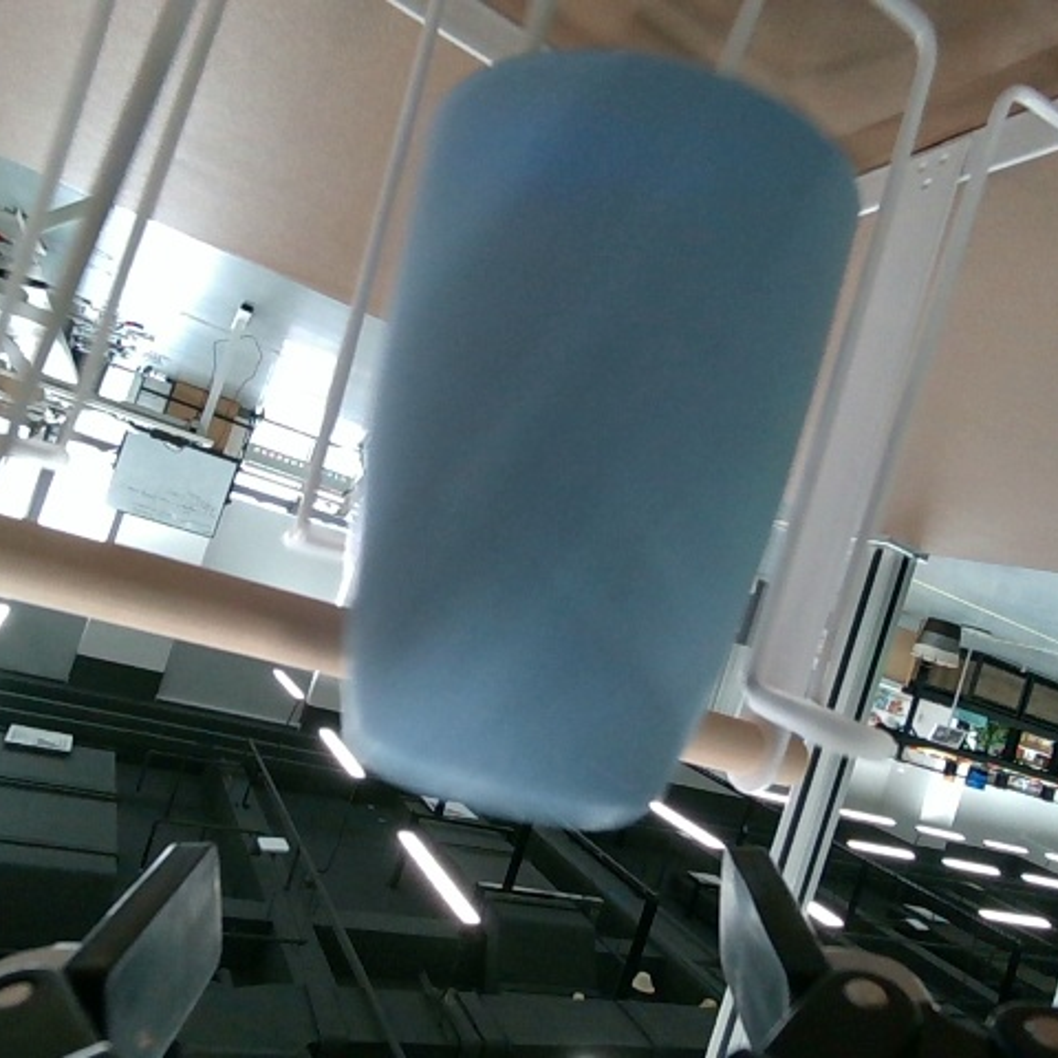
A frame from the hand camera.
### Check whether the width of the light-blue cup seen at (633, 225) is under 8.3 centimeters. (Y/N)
Y

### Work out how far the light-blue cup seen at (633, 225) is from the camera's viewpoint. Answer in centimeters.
11.1 centimeters

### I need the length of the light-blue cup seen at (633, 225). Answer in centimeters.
10.4 centimeters

